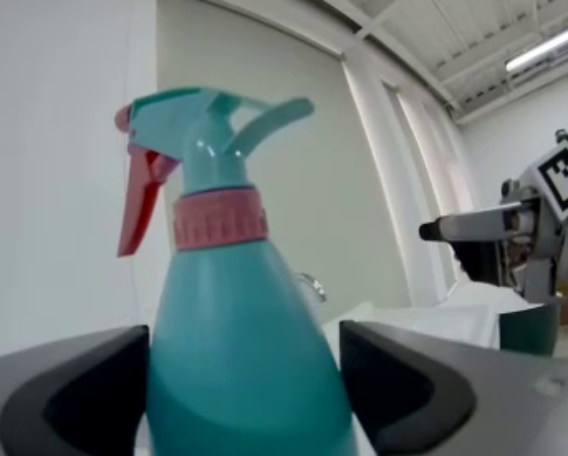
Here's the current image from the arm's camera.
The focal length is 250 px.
Q: Quick one: depth of point x=179, y=53? Tell me briefly.
A: Looks like 821 mm.
Q: Point x=214, y=9 is how far from the camera? Answer in a sentence.
A: It's about 989 mm away.
Q: Point x=293, y=32 vs point x=284, y=433: is the first one farther from the camera?
A: yep
Q: Can you tell how far point x=103, y=115 is from the camera? Answer in a sentence.
A: That's 483 mm.
Q: Point x=302, y=35 and point x=178, y=2: which of them is farther from the lens? Answer in a sentence.
A: The farther one is point x=302, y=35.
